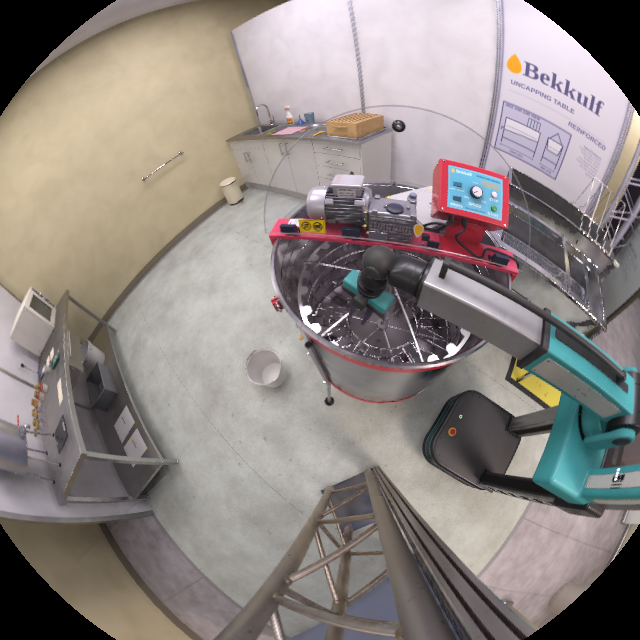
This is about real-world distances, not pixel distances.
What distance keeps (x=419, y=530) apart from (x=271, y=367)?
144.2 cm

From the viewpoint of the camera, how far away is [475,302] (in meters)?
0.325

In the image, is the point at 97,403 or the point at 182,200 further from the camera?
the point at 182,200

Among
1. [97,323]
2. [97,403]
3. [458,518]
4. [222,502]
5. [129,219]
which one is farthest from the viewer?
[97,323]

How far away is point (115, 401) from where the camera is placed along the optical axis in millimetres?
1414

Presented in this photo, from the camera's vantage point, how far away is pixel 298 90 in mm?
1690

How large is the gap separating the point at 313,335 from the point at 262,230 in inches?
88.95

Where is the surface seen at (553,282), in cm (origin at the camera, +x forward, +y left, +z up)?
(62.7, -104.1, 16.7)

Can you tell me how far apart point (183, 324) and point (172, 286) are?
2.130 ft

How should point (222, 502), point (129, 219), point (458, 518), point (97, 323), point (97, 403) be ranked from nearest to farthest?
point (458, 518) < point (222, 502) < point (97, 403) < point (129, 219) < point (97, 323)

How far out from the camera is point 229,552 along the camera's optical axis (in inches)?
36.70

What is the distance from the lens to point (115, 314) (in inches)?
88.78

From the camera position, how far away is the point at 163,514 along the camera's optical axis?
107.3cm

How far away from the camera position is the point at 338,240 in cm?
64.6

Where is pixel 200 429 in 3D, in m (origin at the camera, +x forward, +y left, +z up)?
(1.437, 0.909, -0.833)

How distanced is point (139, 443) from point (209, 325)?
121.7cm

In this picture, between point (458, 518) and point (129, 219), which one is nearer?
point (458, 518)

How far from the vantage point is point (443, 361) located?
1.457 ft

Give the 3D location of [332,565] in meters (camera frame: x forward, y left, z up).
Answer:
(0.857, -0.081, -1.584)

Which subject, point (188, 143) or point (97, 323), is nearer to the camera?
point (188, 143)

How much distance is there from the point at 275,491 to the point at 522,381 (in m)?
1.954

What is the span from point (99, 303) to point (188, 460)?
2452 millimetres

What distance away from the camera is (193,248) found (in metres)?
2.516
